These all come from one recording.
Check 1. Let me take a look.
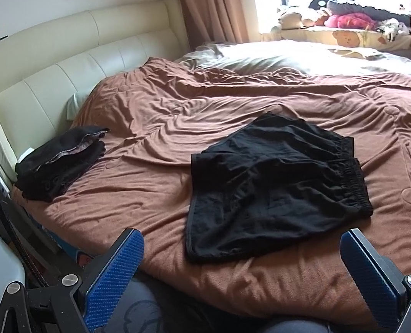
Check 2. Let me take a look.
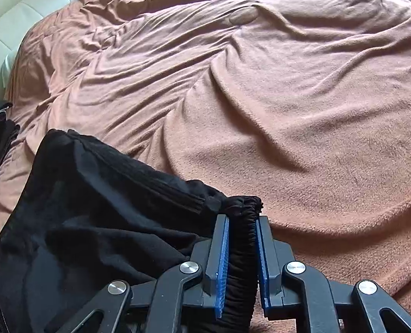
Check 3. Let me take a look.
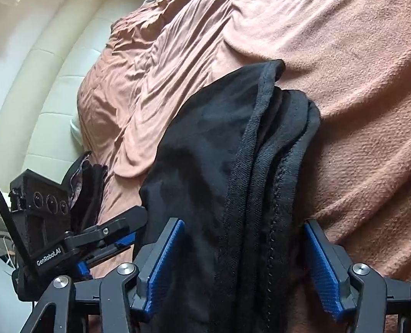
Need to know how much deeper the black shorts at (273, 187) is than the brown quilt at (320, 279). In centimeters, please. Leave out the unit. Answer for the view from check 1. 15.2
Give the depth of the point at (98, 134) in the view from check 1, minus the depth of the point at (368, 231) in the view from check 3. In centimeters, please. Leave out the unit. 64.6
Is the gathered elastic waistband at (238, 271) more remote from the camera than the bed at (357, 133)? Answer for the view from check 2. no
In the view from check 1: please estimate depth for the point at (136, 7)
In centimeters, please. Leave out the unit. 144.5
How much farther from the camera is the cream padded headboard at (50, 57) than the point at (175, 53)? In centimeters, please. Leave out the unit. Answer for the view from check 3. 54.4
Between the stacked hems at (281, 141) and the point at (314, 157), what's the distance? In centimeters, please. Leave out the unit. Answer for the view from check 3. 3.0
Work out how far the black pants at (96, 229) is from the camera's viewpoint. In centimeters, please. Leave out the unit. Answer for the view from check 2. 15.8
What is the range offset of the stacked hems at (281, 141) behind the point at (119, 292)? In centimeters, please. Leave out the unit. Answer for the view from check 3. 4.0
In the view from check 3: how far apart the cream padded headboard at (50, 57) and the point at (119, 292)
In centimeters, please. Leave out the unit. 142.5
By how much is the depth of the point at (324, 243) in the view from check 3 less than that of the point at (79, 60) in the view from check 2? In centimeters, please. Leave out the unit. 48.2
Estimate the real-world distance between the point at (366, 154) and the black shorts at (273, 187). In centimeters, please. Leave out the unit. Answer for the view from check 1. 25.7
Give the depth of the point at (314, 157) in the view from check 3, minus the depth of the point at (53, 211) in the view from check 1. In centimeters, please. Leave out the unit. -43.4
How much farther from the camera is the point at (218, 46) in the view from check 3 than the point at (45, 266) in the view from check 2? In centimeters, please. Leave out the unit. 15.2
